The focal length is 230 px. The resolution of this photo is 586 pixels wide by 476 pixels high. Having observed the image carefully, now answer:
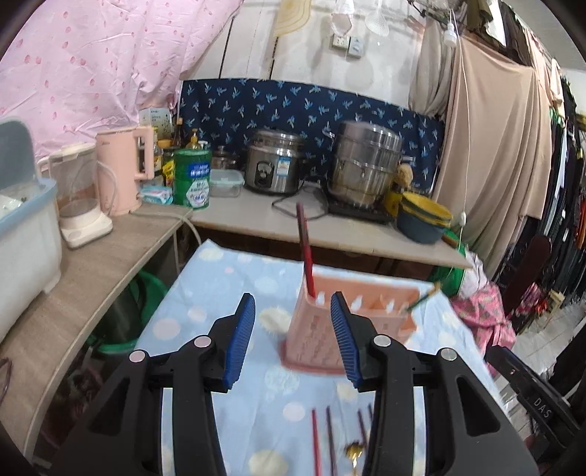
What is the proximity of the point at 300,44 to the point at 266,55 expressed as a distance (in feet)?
0.639

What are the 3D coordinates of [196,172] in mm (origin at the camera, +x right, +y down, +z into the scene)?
(-288, -197, 626)

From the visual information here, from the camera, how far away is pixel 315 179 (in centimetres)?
120.6

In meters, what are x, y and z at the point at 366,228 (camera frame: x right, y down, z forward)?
(0.273, -0.036, 0.820)

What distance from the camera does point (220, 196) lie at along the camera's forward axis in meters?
0.812

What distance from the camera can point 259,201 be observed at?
84.9 centimetres

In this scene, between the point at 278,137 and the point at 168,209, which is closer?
the point at 168,209

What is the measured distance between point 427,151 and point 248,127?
942 mm

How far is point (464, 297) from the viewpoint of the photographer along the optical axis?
79.4cm

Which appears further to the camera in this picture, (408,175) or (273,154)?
(408,175)

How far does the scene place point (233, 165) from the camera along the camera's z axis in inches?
39.93

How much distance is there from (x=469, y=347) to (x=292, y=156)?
0.865 meters

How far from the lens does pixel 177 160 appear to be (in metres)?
0.602

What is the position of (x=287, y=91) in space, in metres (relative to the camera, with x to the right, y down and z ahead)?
(-0.025, -0.714, 0.952)

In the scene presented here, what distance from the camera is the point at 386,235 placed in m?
0.797

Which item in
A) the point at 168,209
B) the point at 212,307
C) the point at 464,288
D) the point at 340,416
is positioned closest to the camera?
the point at 340,416

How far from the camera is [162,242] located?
47.0cm

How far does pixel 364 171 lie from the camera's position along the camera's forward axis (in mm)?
772

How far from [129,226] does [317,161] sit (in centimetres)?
93.5

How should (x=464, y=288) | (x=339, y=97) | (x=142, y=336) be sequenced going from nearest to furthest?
(x=142, y=336), (x=464, y=288), (x=339, y=97)

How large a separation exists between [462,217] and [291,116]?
0.923 metres

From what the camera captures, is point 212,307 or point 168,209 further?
point 168,209

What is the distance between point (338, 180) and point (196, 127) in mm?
820
